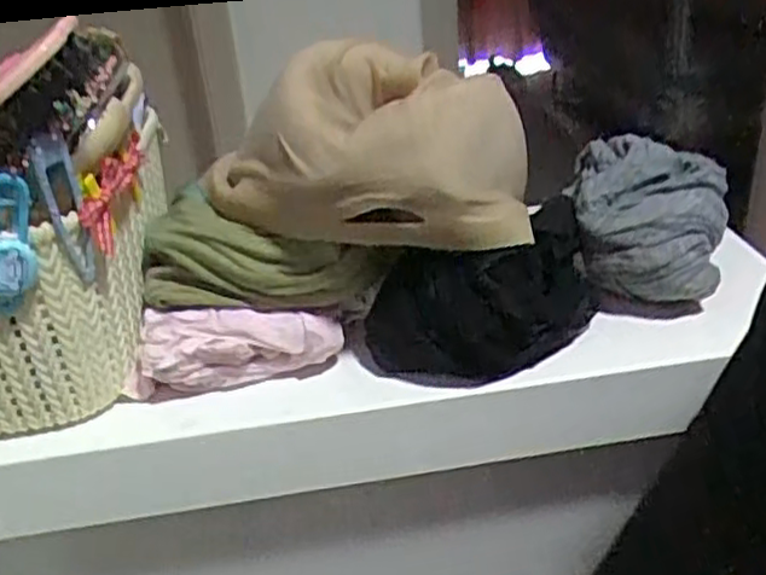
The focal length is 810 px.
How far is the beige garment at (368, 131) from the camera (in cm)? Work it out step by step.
Endpoints: (209, 167), (527, 185)
Physical size ≈ 13.7 cm
Size in pixels = sqrt((527 - 209)^2 + (185 - 167)^2) = 319 px
Distance from the camera = focal length * physical size / size in pixels = 810 * 13.7 / 319 = 34.8 cm
